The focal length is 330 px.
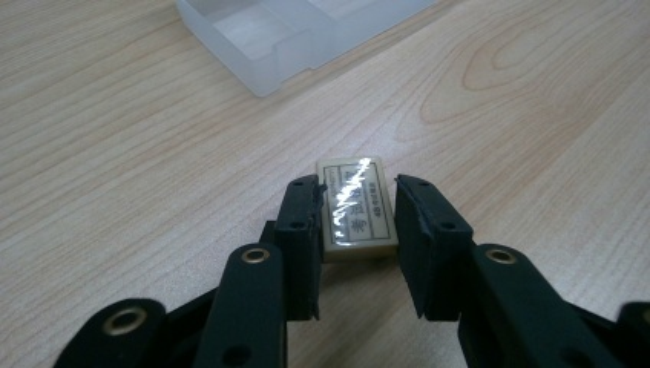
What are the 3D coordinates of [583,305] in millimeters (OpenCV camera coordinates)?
(79, 37, 101)

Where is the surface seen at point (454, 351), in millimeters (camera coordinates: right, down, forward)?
(37, 48, 95)

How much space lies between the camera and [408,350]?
95 millimetres

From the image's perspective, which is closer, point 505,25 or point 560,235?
point 560,235

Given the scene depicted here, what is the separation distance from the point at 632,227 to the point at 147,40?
21.8 centimetres

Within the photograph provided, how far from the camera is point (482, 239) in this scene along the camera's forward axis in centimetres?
11.2

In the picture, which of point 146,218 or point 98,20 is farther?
point 98,20

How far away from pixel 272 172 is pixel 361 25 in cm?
8.3

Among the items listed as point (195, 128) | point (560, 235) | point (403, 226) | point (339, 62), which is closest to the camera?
point (403, 226)

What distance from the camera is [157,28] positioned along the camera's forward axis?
0.17 m

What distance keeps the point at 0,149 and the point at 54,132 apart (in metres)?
0.02

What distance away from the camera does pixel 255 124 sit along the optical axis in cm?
13.6

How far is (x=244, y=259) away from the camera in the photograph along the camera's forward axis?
0.223ft

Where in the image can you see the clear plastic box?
(284, 34)

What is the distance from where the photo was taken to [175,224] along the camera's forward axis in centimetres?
11.4

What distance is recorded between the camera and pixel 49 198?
11.9cm

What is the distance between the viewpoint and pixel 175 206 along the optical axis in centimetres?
11.7

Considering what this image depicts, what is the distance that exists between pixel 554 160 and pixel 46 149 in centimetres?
19.9

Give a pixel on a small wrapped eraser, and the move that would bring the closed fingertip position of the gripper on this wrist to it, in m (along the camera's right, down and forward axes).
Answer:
(356, 212), offset (-0.001, 0.000, -0.021)

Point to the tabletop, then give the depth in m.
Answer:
(138, 154), 0.129 m
